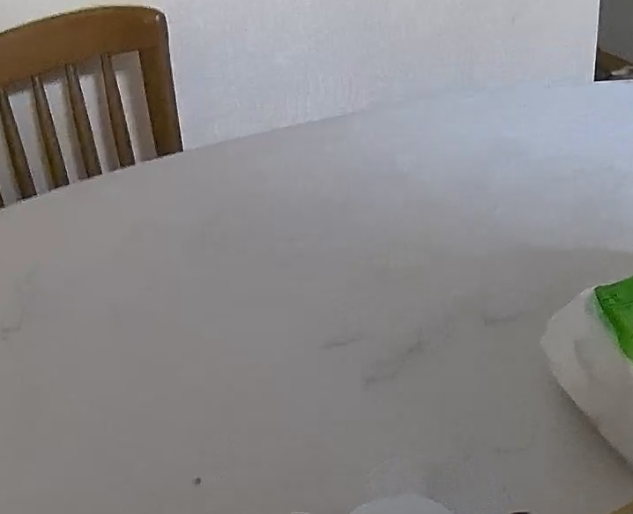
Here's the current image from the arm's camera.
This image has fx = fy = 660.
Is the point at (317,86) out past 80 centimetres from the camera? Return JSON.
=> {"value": true}
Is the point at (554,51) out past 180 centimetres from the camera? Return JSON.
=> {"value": false}
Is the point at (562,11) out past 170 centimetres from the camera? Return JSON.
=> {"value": false}
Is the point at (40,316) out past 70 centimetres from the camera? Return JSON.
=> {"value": false}
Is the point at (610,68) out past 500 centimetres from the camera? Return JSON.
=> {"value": false}
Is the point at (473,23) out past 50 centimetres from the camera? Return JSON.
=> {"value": true}
